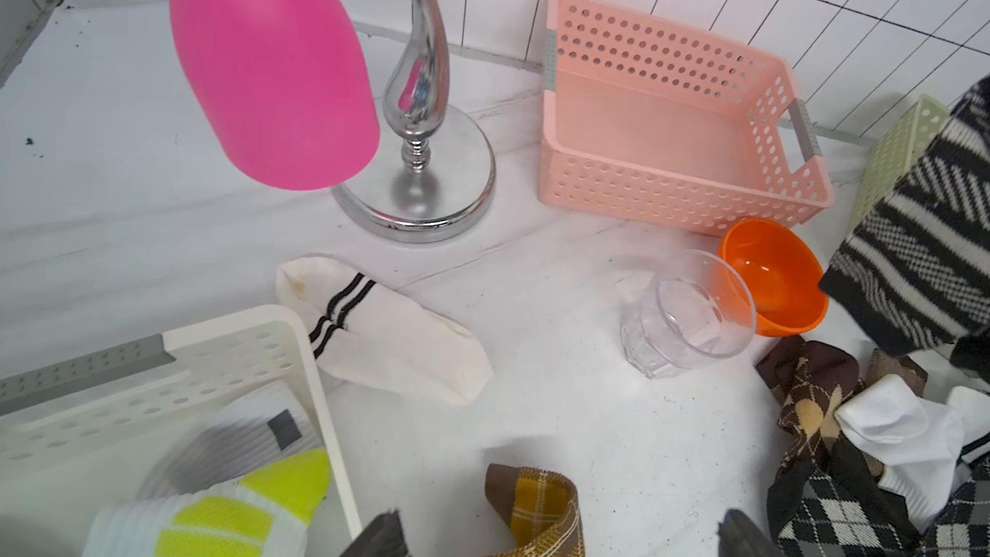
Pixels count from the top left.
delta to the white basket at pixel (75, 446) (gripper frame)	Left by 26.6 cm, down by 10.2 cm, forward by 12.0 cm.
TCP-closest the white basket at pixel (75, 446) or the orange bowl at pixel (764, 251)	The white basket.
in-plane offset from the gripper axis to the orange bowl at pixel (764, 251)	Right by 22.0 cm, down by 8.5 cm.
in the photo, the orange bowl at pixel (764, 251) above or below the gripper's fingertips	Above.
